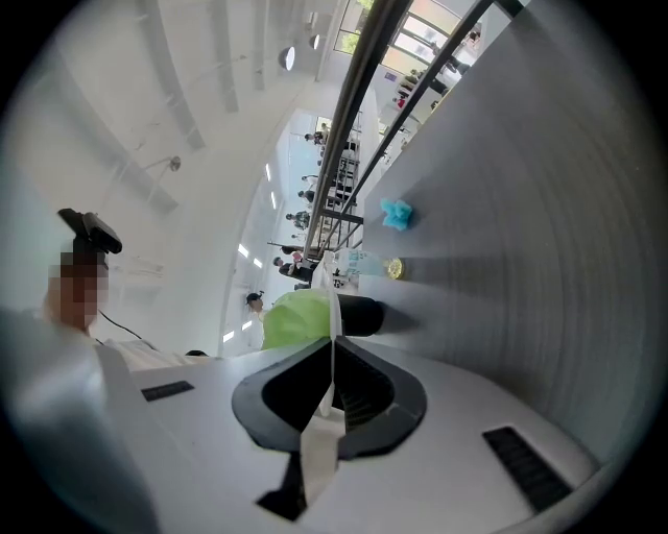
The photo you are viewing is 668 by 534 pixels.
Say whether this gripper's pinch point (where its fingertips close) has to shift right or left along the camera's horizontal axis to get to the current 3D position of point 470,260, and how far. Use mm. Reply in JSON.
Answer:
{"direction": "right", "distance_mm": 239}

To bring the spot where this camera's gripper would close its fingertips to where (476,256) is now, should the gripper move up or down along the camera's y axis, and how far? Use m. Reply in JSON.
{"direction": "up", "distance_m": 0.066}

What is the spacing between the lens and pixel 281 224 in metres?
4.135

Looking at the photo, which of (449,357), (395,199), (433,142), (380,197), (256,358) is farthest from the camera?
(380,197)

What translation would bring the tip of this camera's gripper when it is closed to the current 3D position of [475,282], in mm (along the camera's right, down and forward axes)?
(236, -24, 96)

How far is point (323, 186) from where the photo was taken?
81.9cm

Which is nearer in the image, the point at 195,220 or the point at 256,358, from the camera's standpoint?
the point at 256,358

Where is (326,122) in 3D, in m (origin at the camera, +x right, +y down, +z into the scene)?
(-0.189, -3.902, 3.482)

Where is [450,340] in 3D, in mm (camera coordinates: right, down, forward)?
(203, 133, 221)

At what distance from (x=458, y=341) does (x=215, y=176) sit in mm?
3537

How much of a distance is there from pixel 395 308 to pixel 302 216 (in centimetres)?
368.2

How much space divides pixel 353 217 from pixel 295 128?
4.516 m

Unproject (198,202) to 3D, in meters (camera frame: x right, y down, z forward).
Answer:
(-2.290, -1.045, 2.112)

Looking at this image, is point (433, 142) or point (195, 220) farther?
point (195, 220)

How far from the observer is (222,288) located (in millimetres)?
2239

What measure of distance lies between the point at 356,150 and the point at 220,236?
3.466 meters

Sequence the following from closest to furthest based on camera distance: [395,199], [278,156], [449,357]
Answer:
[449,357]
[395,199]
[278,156]

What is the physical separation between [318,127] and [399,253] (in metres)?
4.889

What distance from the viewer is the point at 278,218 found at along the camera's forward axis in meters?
4.134

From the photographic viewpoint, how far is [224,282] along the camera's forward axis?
2264 millimetres

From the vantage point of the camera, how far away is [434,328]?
262 mm

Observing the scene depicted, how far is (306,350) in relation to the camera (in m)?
0.086

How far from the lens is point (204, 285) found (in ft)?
6.898

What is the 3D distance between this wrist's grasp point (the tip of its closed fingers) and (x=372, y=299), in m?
0.391

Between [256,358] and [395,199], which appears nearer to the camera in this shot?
[256,358]

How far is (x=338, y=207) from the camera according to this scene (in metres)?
3.105

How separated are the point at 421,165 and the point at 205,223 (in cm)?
300.5
